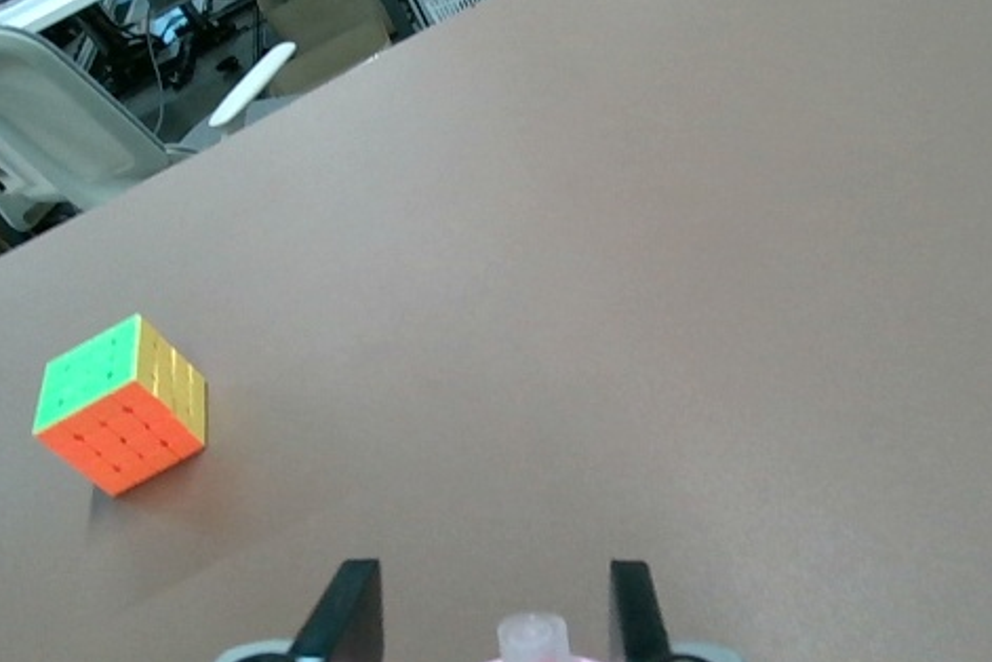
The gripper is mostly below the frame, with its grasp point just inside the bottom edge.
Projected onto the approach axis, the distance from the fingertips to the pink marker comes to 0.7 centimetres.
The horizontal offset in the image from the tool tip to the colour cube is 20.3 centimetres to the left.
Lining the jaws up with the pink marker requires a translation of 0.8 centimetres to the right and 0.7 centimetres down.
The axial distance from the jaws to the colour cube is 24.5 centimetres.
